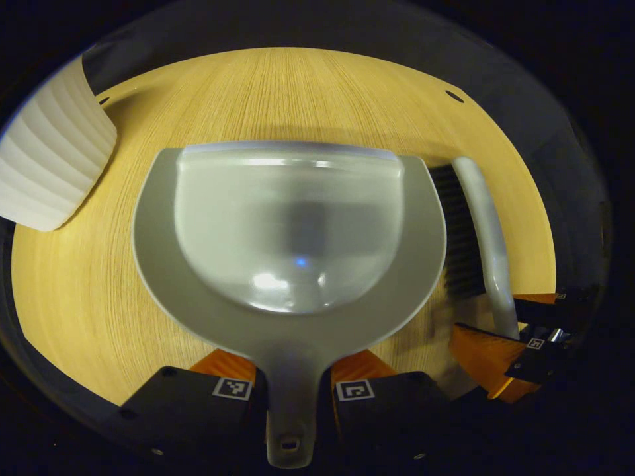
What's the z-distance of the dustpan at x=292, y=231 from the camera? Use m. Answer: ~0.148 metres
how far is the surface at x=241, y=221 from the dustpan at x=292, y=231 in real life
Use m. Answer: ~0.038 metres
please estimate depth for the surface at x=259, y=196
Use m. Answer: ~0.147 metres
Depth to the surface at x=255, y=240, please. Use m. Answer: ~0.143 metres
